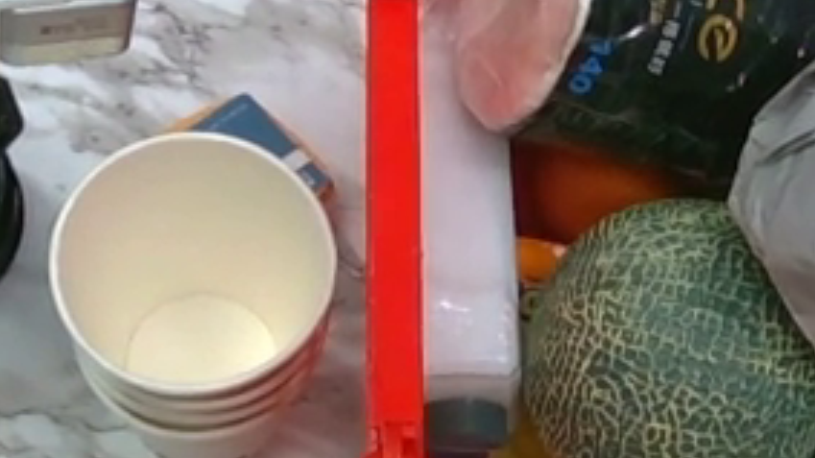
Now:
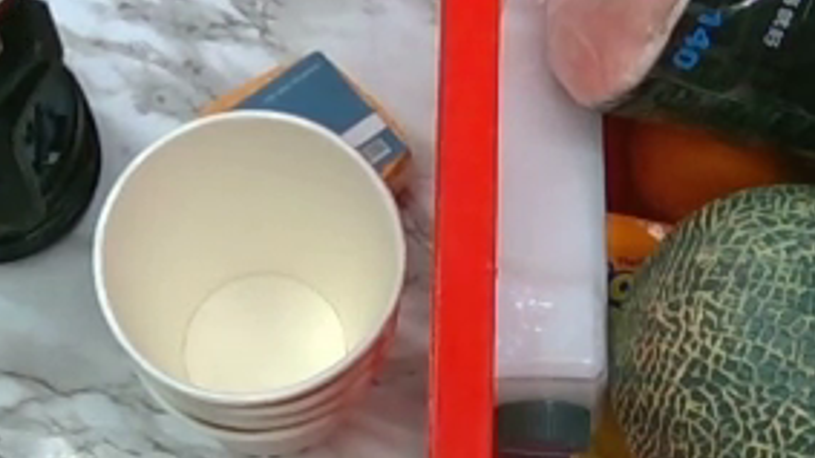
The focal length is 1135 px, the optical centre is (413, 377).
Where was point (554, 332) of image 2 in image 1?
[472, 334]
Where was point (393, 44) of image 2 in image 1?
[313, 87]
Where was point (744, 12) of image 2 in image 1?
[629, 43]
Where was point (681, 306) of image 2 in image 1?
[584, 305]
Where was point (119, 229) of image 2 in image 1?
[72, 240]
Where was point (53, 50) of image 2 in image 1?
moved
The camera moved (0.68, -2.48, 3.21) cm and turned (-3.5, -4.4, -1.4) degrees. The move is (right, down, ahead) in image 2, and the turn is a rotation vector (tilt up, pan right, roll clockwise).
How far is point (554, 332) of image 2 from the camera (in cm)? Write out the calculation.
In image 1: (472, 334)
Lens distortion: small
With the camera's turn undone = (472, 334) rotated by (3.5, 4.4, 1.4) degrees = (562, 266)
Disparity in y = 266 − 332 = -66 px
Pixels from centre = 266 − 377 = -111 px
Depth = (focal length × move down − pixels from centre × move ahead) / disparity = (1135 × (-2.48) − (-111) × 3.21) / (-66) = (-2814.8 − (-356.31)) / (-66) = -2458.49 / (-66) = 37.2 cm
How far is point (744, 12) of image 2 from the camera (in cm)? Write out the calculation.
In image 1: (629, 43)
Lens distortion: small
With the camera's turn undone = (629, 43) rotated by (3.5, 4.4, 1.4) degrees = (736, -34)
Disparity in y = -34 − 12 = -46 px
Pixels from centre = -34 − 377 = -411 px
Depth = (focal length × move down − pixels from centre × move ahead) / disparity = (1135 × (-2.48) − (-411) × 3.21) / (-46) = (-2814.8 − (-1319.31)) / (-46) = -1495.49 / (-46) = 32.5 cm
